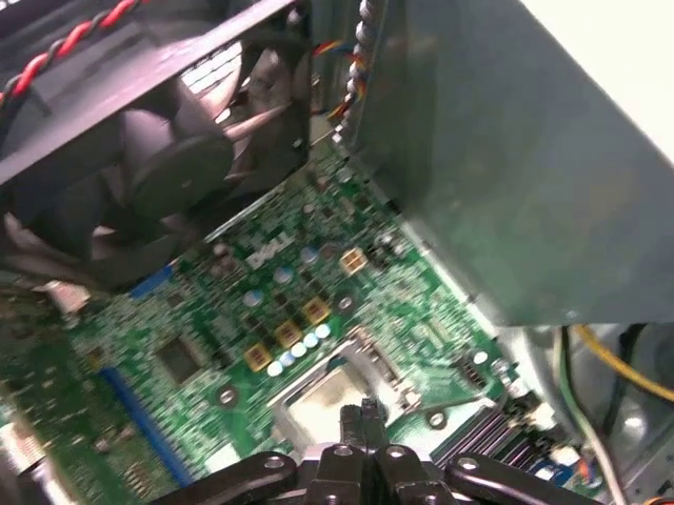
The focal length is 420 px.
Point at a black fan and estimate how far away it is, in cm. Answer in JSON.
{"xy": [103, 209], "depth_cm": 12.5}
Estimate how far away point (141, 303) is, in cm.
21.1
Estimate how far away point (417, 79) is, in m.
0.145
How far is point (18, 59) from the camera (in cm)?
7.7
